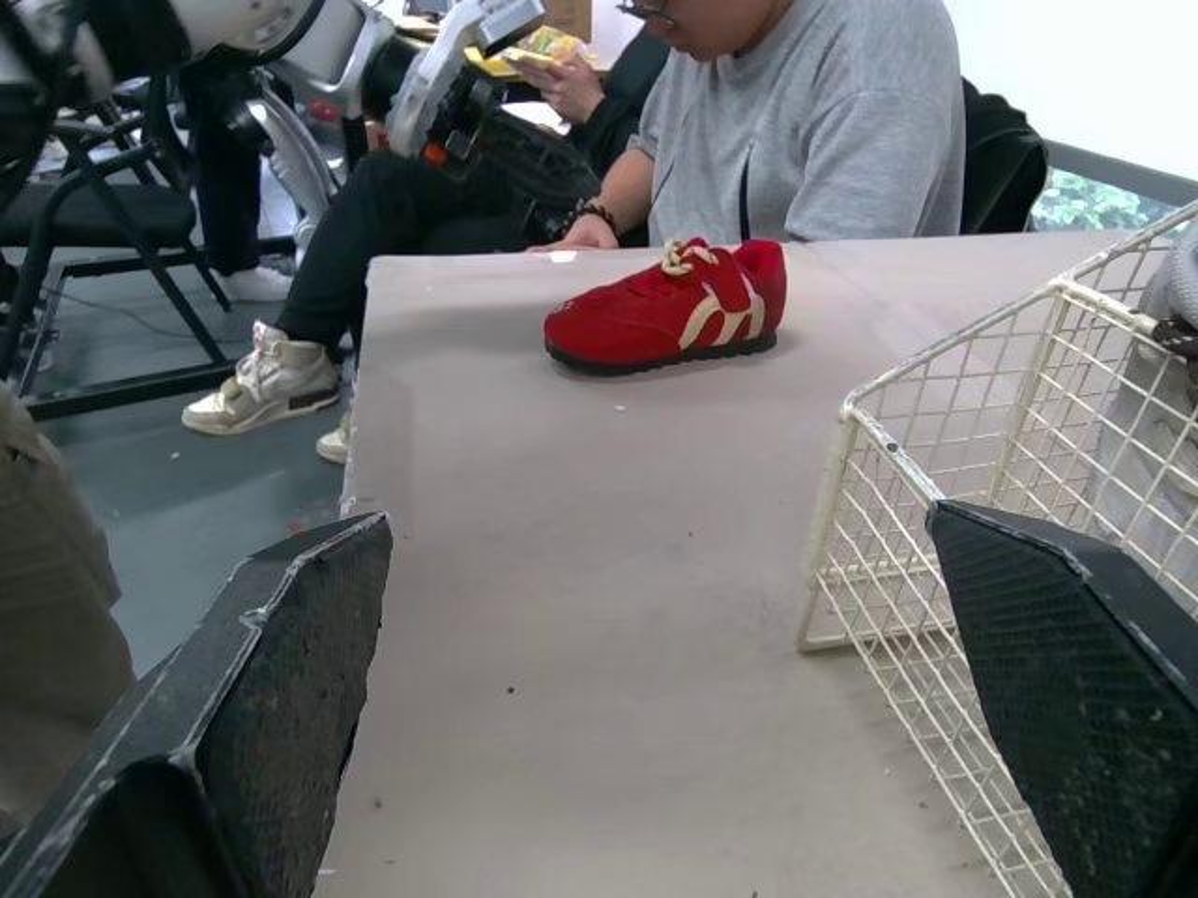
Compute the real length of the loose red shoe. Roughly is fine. approximately 6 in
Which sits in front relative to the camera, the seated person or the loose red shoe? the loose red shoe
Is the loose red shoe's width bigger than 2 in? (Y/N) Y
